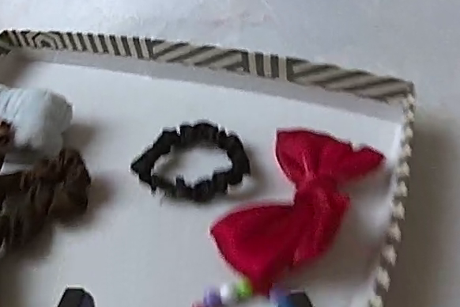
### Suppose the wrist-camera picture is spun 180 degrees. Of the red bow at column 270, row 239 or the black scrunchie at column 191, row 135, which ends up closer to the image's bottom?
the black scrunchie

### Claim one: the black scrunchie at column 191, row 135 sits left of the red bow at column 270, row 239. Claim two: the black scrunchie at column 191, row 135 sits right of the red bow at column 270, row 239. Which claim is false, the first claim or the second claim?
the second claim

### Seen from the camera, which direction should I sweep my arm to get from the black scrunchie at column 191, row 135 over to the red bow at column 270, row 239: right or left?
right

